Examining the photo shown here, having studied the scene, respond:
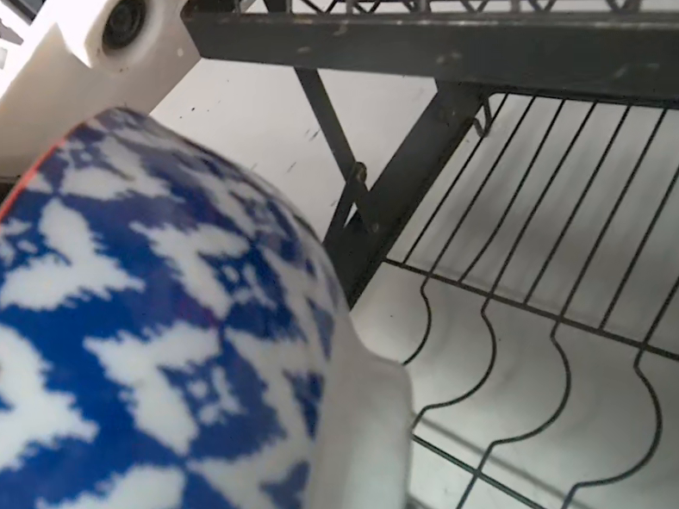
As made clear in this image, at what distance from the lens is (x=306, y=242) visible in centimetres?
9.4

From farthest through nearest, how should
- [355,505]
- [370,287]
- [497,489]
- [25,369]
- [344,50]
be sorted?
[370,287]
[497,489]
[344,50]
[355,505]
[25,369]

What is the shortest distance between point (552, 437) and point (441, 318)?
3.06 inches

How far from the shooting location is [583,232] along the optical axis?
14.77 inches

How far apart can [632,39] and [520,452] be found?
0.736 feet

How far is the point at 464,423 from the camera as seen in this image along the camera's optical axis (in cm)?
33.4

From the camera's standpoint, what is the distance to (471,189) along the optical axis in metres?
0.418

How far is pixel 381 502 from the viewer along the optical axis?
8.3 cm

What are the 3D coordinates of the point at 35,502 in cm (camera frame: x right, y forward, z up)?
(-3.2, 5.7, -2.5)

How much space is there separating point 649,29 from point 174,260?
10.9 centimetres

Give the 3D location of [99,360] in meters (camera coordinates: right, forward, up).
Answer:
(-0.027, 0.062, -0.012)

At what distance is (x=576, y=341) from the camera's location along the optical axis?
0.342 metres

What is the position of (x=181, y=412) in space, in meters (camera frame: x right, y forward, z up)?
(-0.018, 0.066, -0.017)

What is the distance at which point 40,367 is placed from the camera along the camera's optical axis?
0.060 m

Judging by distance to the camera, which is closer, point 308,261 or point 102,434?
point 102,434

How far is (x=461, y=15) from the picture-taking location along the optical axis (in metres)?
0.154

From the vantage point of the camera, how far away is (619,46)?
140 millimetres

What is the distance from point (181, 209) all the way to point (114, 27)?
116mm

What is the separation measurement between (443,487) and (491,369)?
0.062 metres

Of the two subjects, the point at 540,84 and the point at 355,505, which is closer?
the point at 355,505

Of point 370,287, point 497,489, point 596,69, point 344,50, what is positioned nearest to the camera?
point 596,69

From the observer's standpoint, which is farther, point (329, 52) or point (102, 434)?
point (329, 52)

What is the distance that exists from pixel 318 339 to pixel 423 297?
29.8 cm
